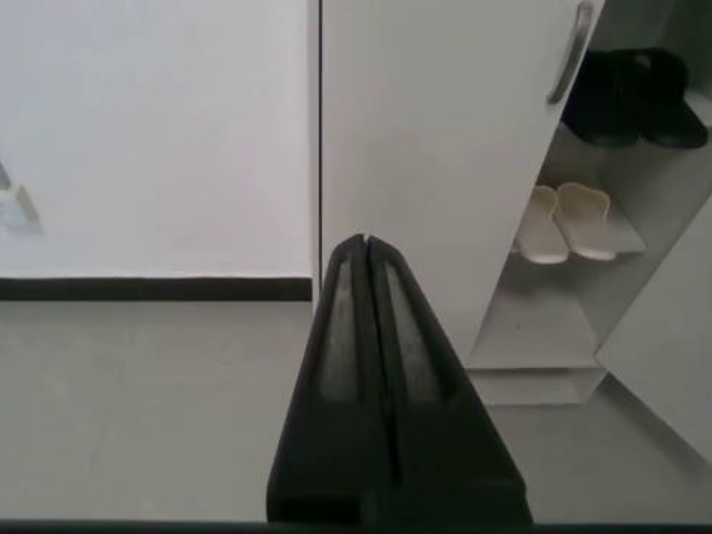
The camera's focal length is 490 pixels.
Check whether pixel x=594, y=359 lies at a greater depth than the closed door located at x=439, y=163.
yes
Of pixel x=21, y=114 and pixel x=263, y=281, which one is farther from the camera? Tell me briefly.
I'd go with pixel x=263, y=281.
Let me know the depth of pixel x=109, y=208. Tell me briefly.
Roughly 872 mm.
